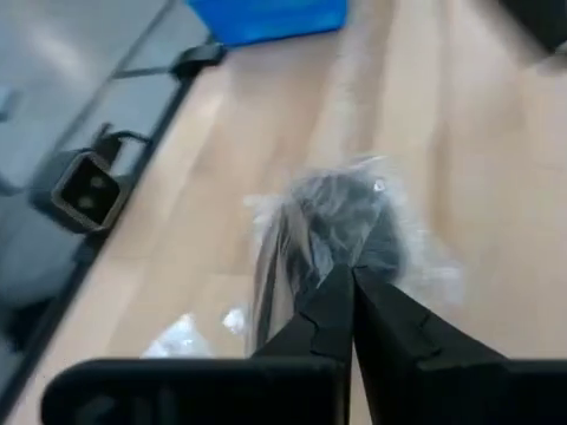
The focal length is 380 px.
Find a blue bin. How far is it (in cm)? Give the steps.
Pixel: (245, 21)
Opposite edges: (204, 23), (344, 23)
Apparent size = 344 - 204 = 140 px
Real size ≈ 13.2 cm
Depth = focal length * real size / apparent size = 380 * 13.2 / 140 = 35.8 cm
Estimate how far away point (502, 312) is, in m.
0.18
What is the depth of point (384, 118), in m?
0.27
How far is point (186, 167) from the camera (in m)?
0.30
